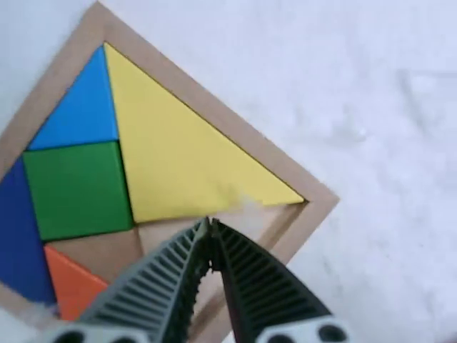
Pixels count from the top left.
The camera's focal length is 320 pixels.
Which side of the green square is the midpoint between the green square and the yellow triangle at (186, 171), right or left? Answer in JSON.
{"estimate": "right"}
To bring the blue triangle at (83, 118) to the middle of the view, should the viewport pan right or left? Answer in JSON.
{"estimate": "left"}
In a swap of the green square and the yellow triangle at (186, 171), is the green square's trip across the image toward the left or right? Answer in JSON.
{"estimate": "right"}
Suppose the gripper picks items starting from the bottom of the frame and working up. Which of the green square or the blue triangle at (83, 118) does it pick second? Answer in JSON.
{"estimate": "the blue triangle"}
